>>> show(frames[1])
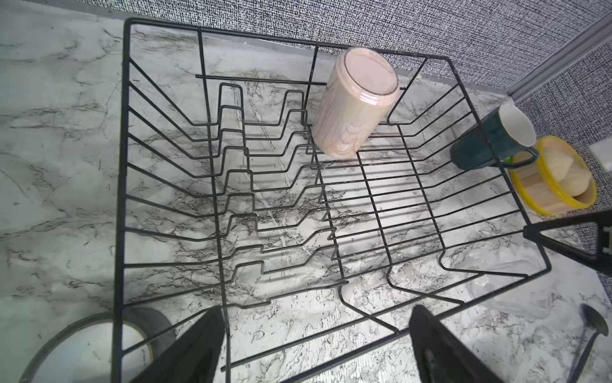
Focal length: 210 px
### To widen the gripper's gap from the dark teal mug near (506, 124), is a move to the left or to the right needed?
left

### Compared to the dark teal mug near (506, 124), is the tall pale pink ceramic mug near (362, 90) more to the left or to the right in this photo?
left

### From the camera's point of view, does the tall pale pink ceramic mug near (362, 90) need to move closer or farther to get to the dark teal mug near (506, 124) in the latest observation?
farther

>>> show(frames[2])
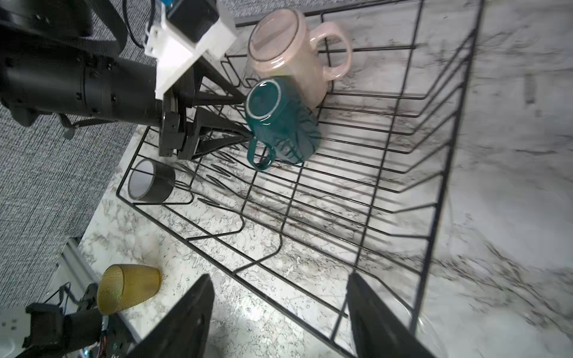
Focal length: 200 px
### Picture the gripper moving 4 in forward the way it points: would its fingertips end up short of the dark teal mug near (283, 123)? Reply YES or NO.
YES

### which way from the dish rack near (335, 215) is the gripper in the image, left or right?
left

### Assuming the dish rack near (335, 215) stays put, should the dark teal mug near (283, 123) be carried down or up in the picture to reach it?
down

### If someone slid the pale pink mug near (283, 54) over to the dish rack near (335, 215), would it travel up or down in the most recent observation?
down

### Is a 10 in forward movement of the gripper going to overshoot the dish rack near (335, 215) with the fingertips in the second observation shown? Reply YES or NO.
YES

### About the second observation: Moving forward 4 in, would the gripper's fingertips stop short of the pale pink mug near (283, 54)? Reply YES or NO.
YES

